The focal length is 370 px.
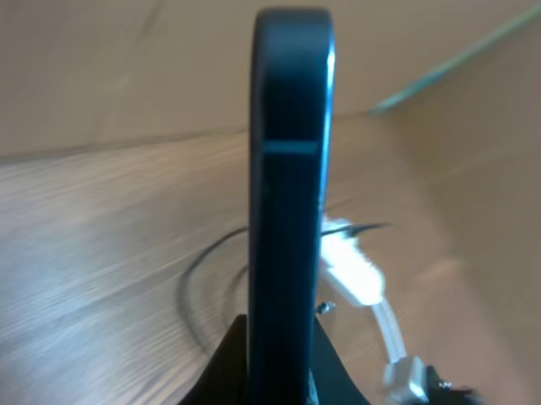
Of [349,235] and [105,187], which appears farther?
[349,235]

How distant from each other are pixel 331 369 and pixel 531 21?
0.877 m

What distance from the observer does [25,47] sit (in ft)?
0.793

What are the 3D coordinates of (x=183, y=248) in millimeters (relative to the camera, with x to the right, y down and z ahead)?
(-107, 56, 445)

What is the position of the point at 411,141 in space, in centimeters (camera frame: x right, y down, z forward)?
(34.6, -15.1, 90.8)

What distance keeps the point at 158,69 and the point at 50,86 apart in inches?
3.63

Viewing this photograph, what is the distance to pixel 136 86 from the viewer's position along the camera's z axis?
1.129ft

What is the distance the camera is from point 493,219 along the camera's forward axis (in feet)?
2.733

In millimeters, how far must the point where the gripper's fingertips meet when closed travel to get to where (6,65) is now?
270

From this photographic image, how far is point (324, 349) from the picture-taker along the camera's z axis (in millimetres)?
75

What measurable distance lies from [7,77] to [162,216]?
22.3 cm

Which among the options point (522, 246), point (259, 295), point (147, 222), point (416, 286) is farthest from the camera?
point (522, 246)

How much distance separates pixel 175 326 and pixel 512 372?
34.17 inches

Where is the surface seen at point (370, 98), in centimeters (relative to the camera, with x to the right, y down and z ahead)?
(21.2, -22.2, 78.6)

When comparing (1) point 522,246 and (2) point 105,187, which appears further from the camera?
(1) point 522,246

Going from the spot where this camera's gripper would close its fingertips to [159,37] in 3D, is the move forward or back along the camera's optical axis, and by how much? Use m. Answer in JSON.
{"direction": "forward", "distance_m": 0.202}

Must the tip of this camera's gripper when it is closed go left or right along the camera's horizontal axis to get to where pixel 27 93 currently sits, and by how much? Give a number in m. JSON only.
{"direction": "left", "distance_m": 0.190}

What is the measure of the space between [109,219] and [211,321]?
0.166 metres

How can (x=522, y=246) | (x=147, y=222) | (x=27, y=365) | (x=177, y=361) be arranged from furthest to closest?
(x=522, y=246)
(x=147, y=222)
(x=177, y=361)
(x=27, y=365)

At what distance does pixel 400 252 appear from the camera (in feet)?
2.500

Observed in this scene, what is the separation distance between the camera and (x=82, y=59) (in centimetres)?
27.8

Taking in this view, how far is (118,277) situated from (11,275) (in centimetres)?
9.6

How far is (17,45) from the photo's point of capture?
237mm

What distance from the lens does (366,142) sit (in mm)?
851

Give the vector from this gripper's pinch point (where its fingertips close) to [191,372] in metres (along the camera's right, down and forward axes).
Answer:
(-0.083, 0.151, 0.298)

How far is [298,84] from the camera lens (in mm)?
50

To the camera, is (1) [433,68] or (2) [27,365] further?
(1) [433,68]
